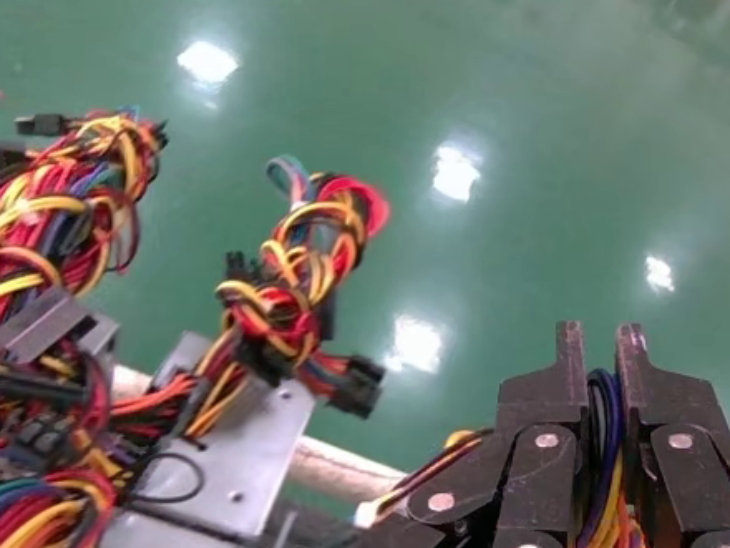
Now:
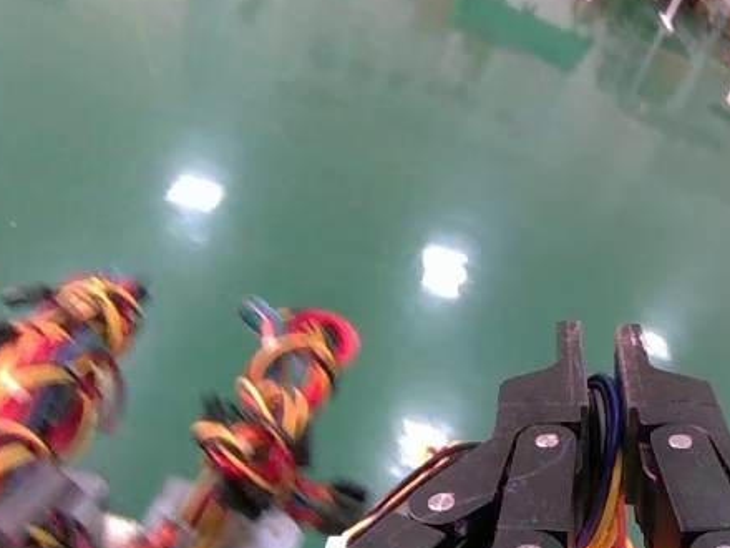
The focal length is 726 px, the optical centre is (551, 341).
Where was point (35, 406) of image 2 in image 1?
[49, 236]
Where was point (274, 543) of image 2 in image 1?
[286, 408]
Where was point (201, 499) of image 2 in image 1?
[218, 355]
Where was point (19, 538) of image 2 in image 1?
[32, 367]
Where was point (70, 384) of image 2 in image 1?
[85, 219]
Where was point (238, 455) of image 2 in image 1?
[260, 316]
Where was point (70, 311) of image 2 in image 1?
[88, 147]
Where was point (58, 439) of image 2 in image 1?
[72, 272]
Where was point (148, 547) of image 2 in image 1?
[159, 393]
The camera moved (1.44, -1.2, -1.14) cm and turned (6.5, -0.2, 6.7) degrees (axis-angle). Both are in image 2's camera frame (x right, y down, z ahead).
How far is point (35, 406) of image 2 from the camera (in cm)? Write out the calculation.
In image 1: (49, 236)
Lens distortion: small
With the camera's turn undone = (49, 236) rotated by (-6.5, 0.2, -6.7) degrees = (51, 377)
Disparity in y = 377 - 406 = -29 px
Pixels from centre = 377 - 341 = 36 px
Depth = (focal length · move down - pixels from centre · move ahead) / disparity = (726 · (-1.2) - 36 · (-1.14)) / (-29) = (-871.2 - (-41.04)) / (-29) = -830.16 / (-29) = 28.6 cm
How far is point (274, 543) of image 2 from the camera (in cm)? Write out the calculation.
In image 1: (286, 408)
Lens distortion: small
With the camera's turn undone = (286, 408) rotated by (-6.5, 0.2, -6.7) degrees = (298, 523)
Disparity in x = 298 - 274 = 24 px
Pixels from centre = 298 - 551 = -253 px
Depth = (focal length · move right - pixels from centre · move ahead) / disparity = (726 · 1.44 - (-253) · (-1.14)) / 24 = (1045.44 - 288.42) / 24 = 757.02 / 24 = 31.5 cm
